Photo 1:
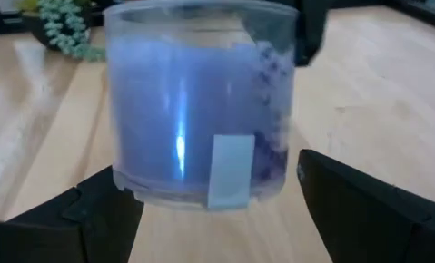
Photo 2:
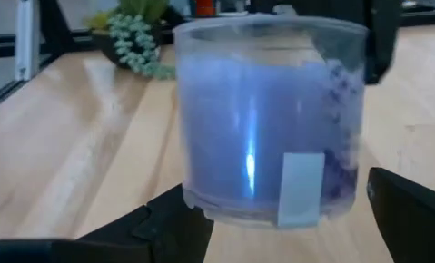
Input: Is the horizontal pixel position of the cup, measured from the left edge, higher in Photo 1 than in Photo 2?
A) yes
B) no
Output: B) no
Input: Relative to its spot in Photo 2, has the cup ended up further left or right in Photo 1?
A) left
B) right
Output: A) left
